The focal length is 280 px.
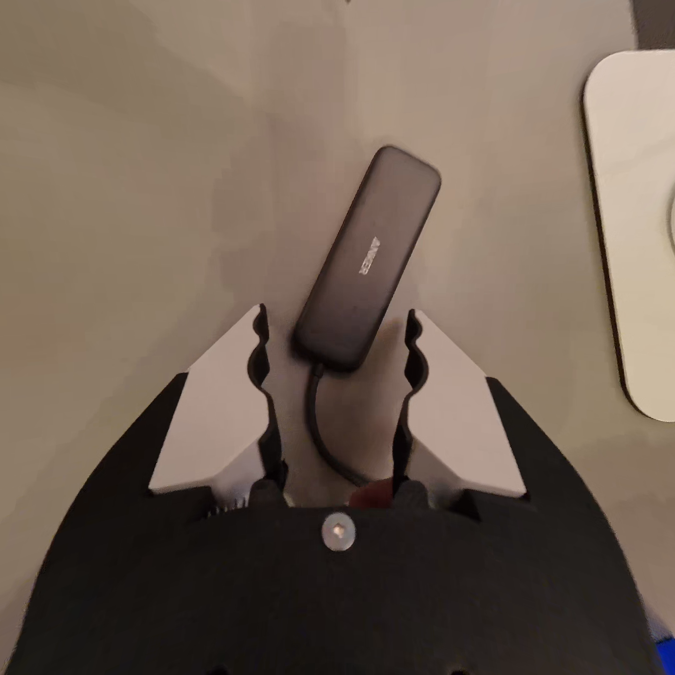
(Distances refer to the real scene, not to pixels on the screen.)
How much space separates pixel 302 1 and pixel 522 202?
167mm

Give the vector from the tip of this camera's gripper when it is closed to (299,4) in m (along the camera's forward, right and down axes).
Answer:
(0.003, -0.021, -0.168)

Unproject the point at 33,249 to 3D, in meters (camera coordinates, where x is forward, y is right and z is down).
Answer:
(0.140, -0.150, -0.043)

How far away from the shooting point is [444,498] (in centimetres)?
6.6

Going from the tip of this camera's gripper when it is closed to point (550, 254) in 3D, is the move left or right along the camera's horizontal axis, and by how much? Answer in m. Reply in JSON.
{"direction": "right", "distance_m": 0.128}

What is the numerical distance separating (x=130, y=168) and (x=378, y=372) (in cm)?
16.8

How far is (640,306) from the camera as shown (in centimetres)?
17.2

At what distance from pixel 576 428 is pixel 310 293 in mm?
178

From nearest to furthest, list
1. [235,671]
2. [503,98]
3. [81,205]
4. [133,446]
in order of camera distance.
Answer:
[235,671], [133,446], [81,205], [503,98]

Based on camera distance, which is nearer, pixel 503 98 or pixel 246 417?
pixel 246 417

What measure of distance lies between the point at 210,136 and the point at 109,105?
0.05 meters

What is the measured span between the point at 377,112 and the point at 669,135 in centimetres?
18.4

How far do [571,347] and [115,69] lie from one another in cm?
29.4

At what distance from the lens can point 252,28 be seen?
153mm

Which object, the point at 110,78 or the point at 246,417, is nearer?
the point at 246,417

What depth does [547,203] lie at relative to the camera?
0.17 metres

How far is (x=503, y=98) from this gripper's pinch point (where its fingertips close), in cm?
16.1

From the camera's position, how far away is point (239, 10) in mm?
152

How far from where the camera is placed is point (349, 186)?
158 mm

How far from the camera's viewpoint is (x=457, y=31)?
165 mm

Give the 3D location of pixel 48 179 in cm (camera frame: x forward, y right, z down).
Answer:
(14.1, -14.4, -7.9)

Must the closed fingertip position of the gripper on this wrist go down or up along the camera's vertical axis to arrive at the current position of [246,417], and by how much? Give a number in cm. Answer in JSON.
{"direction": "down", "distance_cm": 3.6}

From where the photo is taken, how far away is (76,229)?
0.14 m

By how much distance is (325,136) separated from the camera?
0.16 m

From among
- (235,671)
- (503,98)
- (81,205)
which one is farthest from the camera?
(503,98)

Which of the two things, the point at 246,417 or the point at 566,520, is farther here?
the point at 246,417

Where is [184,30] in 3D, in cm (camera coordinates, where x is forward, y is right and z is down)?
(14.9, -8.0, -16.1)
